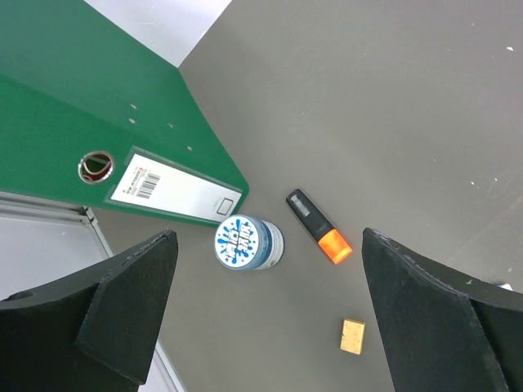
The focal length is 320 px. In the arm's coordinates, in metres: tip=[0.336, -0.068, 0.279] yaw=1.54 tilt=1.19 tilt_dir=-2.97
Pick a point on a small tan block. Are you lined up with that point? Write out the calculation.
Small tan block: at (352, 336)
Where the gripper would land if lowered vertically: (370, 265)
Offset right in the image ~ -0.025 m
Offset up in the image ~ -0.077 m
Image right, in the arm's axes = (cos(yaw), sin(yaw)) = (cos(1.54), sin(1.54)) = (0.031, 1.000)
Image up, in the arm's axes = (-sin(yaw), cos(yaw)) = (-1.000, 0.031)
Move = offset right * image right + offset up * image up = -0.025 * (0.031, 1.000) + (-0.077) * (-1.000, 0.031) = (0.076, -0.027) m
New position = tip + move = (0.336, -0.068) + (0.076, -0.027) = (0.412, -0.095) m
Length of the move = sqrt(0.076**2 + (-0.027)**2) = 0.081 m
Lined up (within 0.02 m)? 0.081 >= 0.02, so no
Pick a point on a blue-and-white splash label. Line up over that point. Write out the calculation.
Blue-and-white splash label: at (248, 242)
Where the gripper would land if lowered vertically: (370, 265)
Offset right in the image ~ -0.120 m
Offset up in the image ~ 0.025 m
Image right, in the arm's axes = (cos(yaw), sin(yaw)) = (cos(1.54), sin(1.54)) = (0.031, 1.000)
Image up, in the arm's axes = (-sin(yaw), cos(yaw)) = (-1.000, 0.031)
Move = offset right * image right + offset up * image up = -0.120 * (0.031, 1.000) + 0.025 * (-1.000, 0.031) = (-0.029, -0.119) m
New position = tip + move = (0.336, -0.068) + (-0.029, -0.119) = (0.307, -0.187) m
Length of the move = sqrt((-0.029)**2 + (-0.119)**2) = 0.122 m
Lined up before the move (within 0.02 m)? 0.122 >= 0.02, so no
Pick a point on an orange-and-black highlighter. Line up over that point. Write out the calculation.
Orange-and-black highlighter: at (319, 227)
Where the gripper would land if lowered vertically: (370, 265)
Offset right in the image ~ -0.053 m
Offset up in the image ~ 0.046 m
Image right, in the arm's axes = (cos(yaw), sin(yaw)) = (cos(1.54), sin(1.54)) = (0.031, 1.000)
Image up, in the arm's axes = (-sin(yaw), cos(yaw)) = (-1.000, 0.031)
Move = offset right * image right + offset up * image up = -0.053 * (0.031, 1.000) + 0.046 * (-1.000, 0.031) = (-0.048, -0.052) m
New position = tip + move = (0.336, -0.068) + (-0.048, -0.052) = (0.288, -0.120) m
Length of the move = sqrt((-0.048)**2 + (-0.052)**2) = 0.071 m
Lined up before the move (within 0.02 m)? 0.071 >= 0.02, so no
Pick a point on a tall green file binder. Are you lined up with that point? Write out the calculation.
Tall green file binder: at (98, 106)
Where the gripper would land if lowered vertically: (370, 265)
Offset right in the image ~ -0.159 m
Offset up in the image ~ 0.118 m
Image right, in the arm's axes = (cos(yaw), sin(yaw)) = (cos(1.54), sin(1.54)) = (0.031, 1.000)
Image up, in the arm's axes = (-sin(yaw), cos(yaw)) = (-1.000, 0.031)
Move = offset right * image right + offset up * image up = -0.159 * (0.031, 1.000) + 0.118 * (-1.000, 0.031) = (-0.123, -0.155) m
New position = tip + move = (0.336, -0.068) + (-0.123, -0.155) = (0.213, -0.223) m
Length of the move = sqrt((-0.123)**2 + (-0.155)**2) = 0.198 m
Lined up (within 0.02 m)? 0.198 >= 0.02, so no
